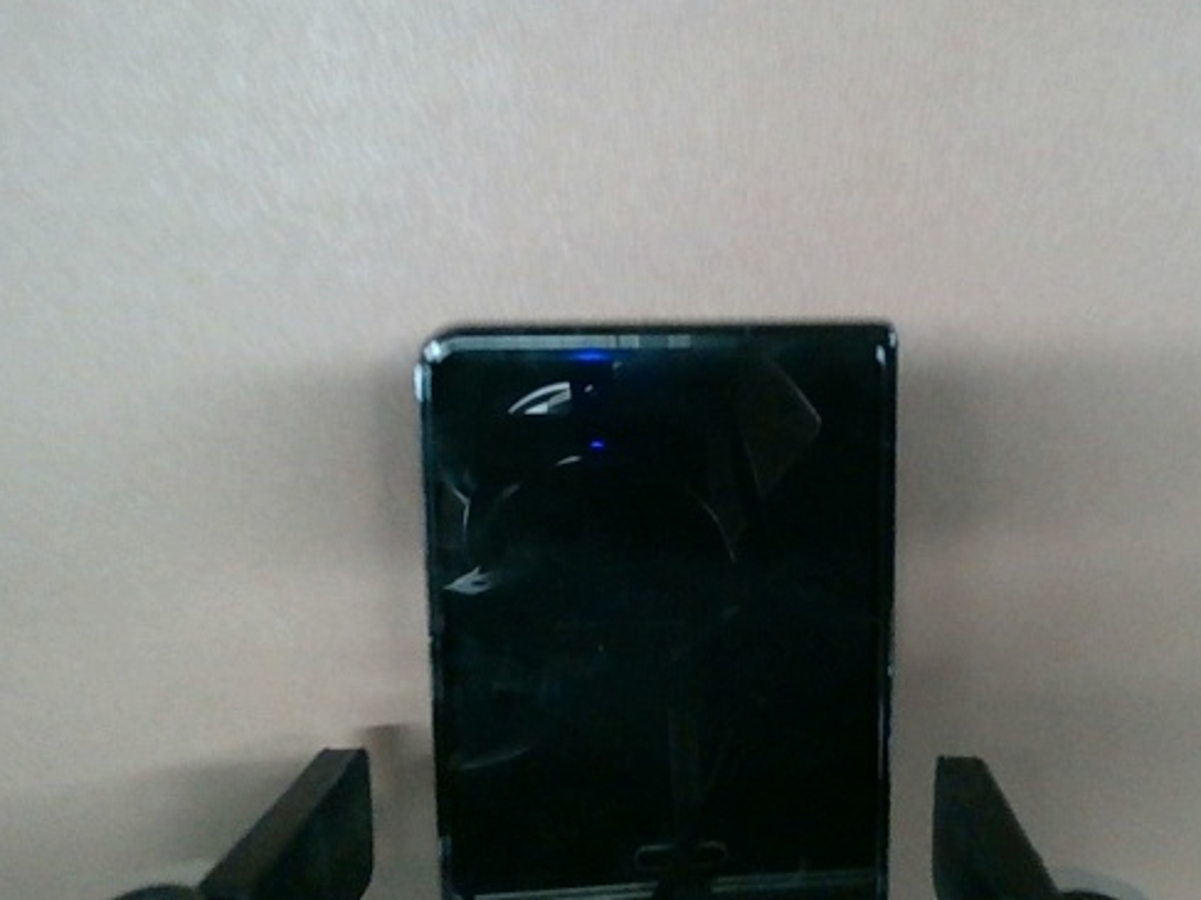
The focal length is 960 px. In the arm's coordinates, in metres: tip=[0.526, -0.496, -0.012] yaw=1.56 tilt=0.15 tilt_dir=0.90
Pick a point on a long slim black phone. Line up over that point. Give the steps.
Long slim black phone: pixel (659, 652)
Going straight down, the gripper lands at: (655, 776)
Error right in the image ≈ 0.001 m
Error up in the image ≈ 0.032 m
Image right, in the arm's axes = (cos(yaw), sin(yaw)) = (cos(1.56), sin(1.56)) = (0.011, 1.000)
Image up, in the arm's axes = (-sin(yaw), cos(yaw)) = (-1.000, 0.011)
Move = error right × image right + error up × image up = 0.001 × (0.011, 1.000) + 0.032 × (-1.000, 0.011) = (-0.032, 0.001) m
Goal = tip + move = (0.526, -0.496) + (-0.032, 0.001) = (0.494, -0.495) m
Length of the move = √((-0.032)² + 0.001²) = 0.032 m
Lined up already (within 0.02 m)? 0.032 ≥ 0.02, so no
